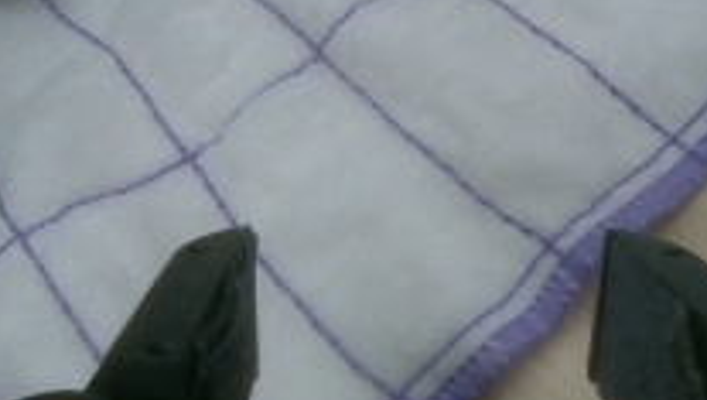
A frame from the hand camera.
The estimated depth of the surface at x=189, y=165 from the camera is one hundred eighty-four millimetres.
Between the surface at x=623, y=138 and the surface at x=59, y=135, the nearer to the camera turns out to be the surface at x=623, y=138.
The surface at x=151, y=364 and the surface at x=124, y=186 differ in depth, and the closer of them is the surface at x=151, y=364.
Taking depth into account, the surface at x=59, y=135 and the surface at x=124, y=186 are twenty-eight millimetres apart.
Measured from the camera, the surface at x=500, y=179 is one hundred sixty-eight millimetres away.
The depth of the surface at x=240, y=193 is one hundred seventy-seven millimetres.
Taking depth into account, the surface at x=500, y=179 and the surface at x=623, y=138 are thirty millimetres apart.
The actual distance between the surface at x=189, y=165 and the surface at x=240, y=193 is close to seventeen millimetres.
